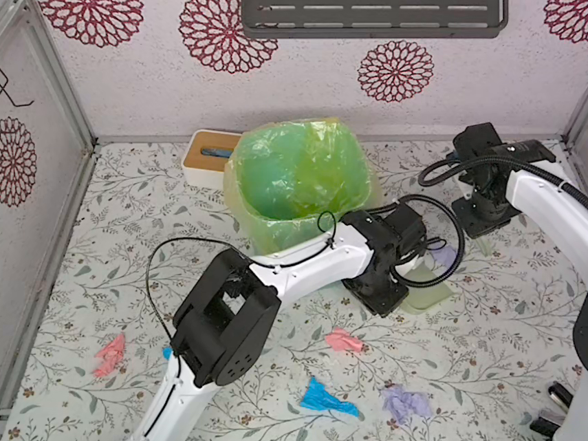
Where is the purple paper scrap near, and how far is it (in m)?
(402, 402), 0.837 m
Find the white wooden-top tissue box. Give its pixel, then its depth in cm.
(205, 154), 114.0 cm
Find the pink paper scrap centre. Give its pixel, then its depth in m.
(339, 339), 0.906 m
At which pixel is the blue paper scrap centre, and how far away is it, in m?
(316, 395), 0.861 m
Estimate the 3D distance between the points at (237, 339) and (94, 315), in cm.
53.0
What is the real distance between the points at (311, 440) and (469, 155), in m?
0.512
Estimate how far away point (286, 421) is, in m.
0.838
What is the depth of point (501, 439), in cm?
82.0
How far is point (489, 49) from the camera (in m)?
1.102
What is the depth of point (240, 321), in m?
0.538
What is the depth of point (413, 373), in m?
0.888
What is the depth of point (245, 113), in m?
1.224
